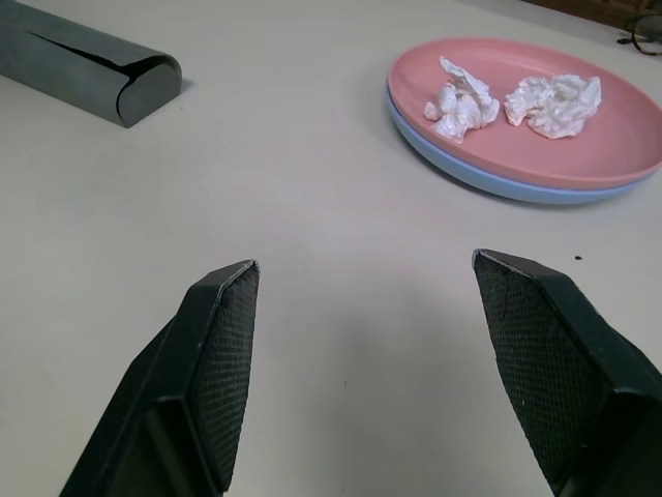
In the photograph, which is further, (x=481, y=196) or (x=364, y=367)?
(x=481, y=196)

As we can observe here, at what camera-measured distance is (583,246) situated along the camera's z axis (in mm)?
230

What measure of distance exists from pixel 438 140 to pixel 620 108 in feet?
0.601

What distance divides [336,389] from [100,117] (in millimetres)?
251

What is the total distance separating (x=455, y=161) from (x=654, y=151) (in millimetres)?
143

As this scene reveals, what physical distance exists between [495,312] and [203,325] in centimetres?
6.4

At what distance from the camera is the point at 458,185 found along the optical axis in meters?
0.266

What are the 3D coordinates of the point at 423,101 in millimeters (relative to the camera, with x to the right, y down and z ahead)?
(76, -110, 307)

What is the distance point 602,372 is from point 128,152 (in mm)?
272

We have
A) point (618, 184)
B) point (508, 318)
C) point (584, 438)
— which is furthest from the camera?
point (618, 184)

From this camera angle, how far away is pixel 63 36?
0.278m

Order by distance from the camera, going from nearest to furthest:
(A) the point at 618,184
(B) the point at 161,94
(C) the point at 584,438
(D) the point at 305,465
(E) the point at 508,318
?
(C) the point at 584,438 → (E) the point at 508,318 → (D) the point at 305,465 → (A) the point at 618,184 → (B) the point at 161,94

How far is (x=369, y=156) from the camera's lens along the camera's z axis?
0.911 feet

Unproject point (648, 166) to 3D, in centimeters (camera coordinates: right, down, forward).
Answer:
(20.4, -5.1, 25.3)

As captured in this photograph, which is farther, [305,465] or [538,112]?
[538,112]

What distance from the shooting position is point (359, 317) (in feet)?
0.580

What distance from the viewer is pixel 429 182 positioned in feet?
0.868

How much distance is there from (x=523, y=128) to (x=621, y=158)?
0.066 meters

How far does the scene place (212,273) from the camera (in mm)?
87

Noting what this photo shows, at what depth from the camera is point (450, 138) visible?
0.266 metres

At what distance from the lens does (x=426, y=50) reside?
0.327 meters

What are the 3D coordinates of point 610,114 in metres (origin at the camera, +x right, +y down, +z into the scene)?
(0.226, -0.104, 0.316)

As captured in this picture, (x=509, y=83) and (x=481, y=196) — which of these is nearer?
(x=481, y=196)
